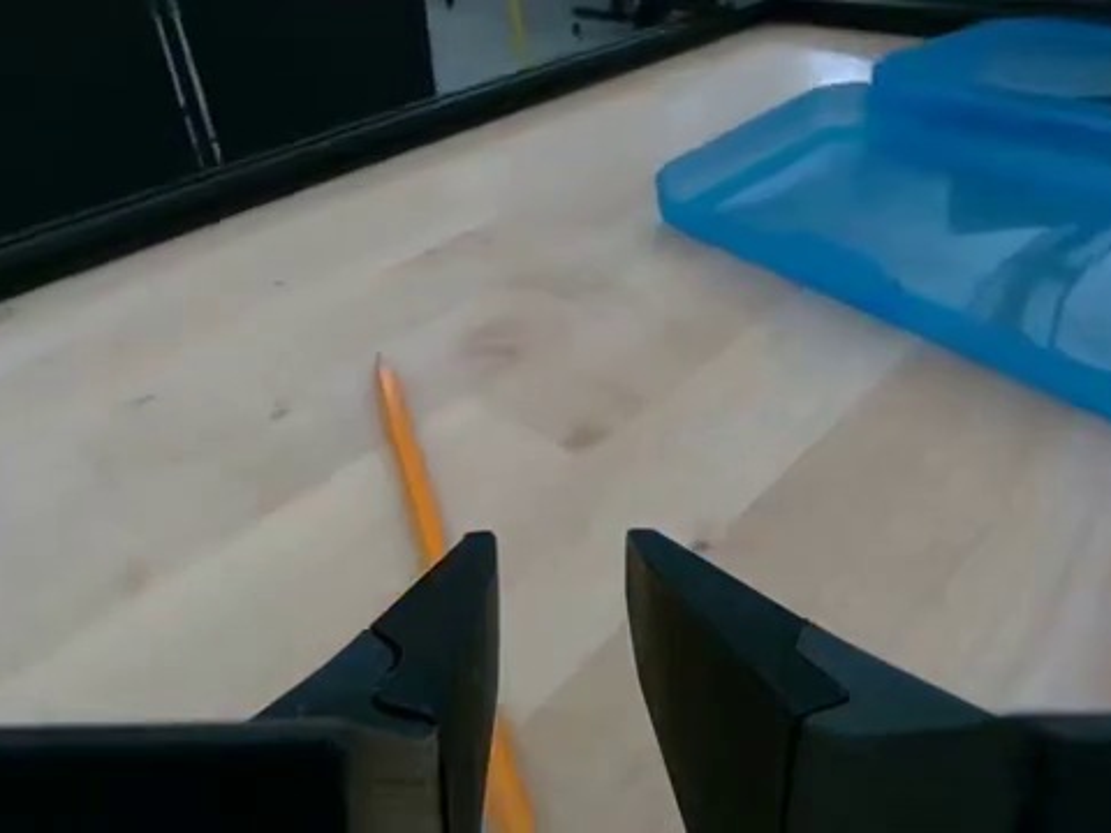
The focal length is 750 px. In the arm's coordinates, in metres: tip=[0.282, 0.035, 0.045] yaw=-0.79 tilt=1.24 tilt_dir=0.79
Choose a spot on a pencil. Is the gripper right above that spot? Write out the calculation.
Pencil: pixel (415, 491)
Where the gripper would land: (537, 769)
Gap right in the picture ≈ -0.031 m
Gap up in the picture ≈ 0.080 m
Picture right, in the arm's axes = (cos(yaw), sin(yaw)) = (cos(-0.79), sin(-0.79)) = (0.704, -0.710)
Picture up, in the arm's axes = (-sin(yaw), cos(yaw)) = (0.710, 0.704)
Move = gap right × picture right + gap up × picture up = -0.031 × (0.704, -0.710) + 0.080 × (0.710, 0.704) = (0.035, 0.078) m
Goal = tip + move = (0.282, 0.035) + (0.035, 0.078) = (0.317, 0.113) m
Distance to move = √(0.035² + 0.078²) = 0.085 m
Lined up (within 0.02 m)? 0.085 ≥ 0.02, so no
